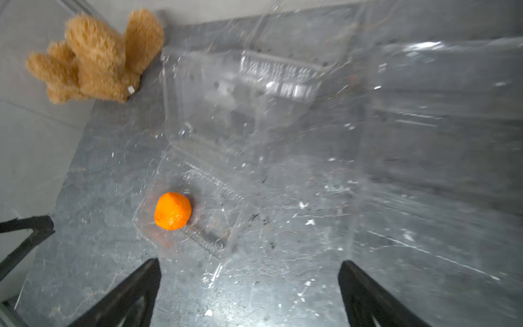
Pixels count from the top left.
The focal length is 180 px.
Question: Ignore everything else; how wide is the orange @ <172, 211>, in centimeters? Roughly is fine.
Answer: 6 centimeters.

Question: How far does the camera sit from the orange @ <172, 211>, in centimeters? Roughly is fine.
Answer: 29 centimeters.

